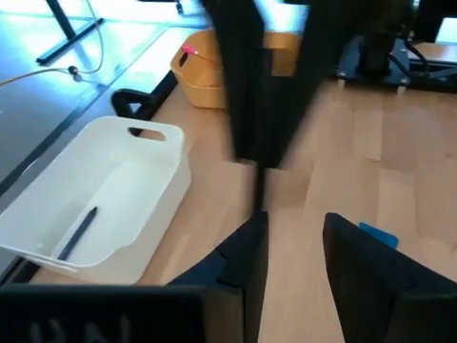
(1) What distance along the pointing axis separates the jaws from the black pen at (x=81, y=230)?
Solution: around 24.3 cm
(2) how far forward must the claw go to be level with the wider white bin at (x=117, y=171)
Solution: around 32.8 cm
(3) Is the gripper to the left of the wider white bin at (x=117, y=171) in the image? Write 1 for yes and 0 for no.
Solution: 0
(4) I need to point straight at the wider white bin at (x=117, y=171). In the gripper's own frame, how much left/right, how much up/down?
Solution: left by 23.5 cm; down by 9.5 cm
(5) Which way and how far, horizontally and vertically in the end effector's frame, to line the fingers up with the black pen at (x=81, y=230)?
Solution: left by 24.9 cm; down by 14.3 cm
